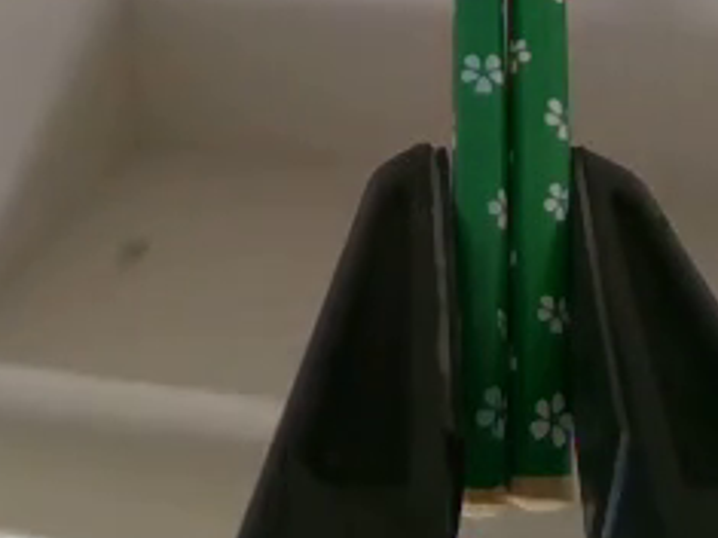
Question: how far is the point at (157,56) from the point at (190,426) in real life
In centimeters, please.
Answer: 14.8

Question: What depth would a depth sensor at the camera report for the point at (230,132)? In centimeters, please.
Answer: 34.5

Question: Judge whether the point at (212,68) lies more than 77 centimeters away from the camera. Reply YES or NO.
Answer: NO

